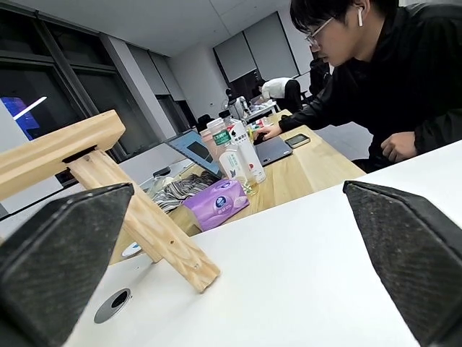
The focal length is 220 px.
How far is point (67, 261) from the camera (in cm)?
5.8
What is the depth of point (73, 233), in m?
0.061
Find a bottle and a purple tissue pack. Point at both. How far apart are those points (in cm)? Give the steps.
Bottle: pixel (233, 164), depth ≈ 53.6 cm
Purple tissue pack: pixel (224, 199), depth ≈ 47.7 cm
Offset across the image ≈ 8.2 cm
Depth offset = 53.6 - 47.7 = 5.9 cm
Distance = √(offset across the image² + depth offset²) = √(8.2² + 5.9²) = 10.1 cm
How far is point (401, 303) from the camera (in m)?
0.067
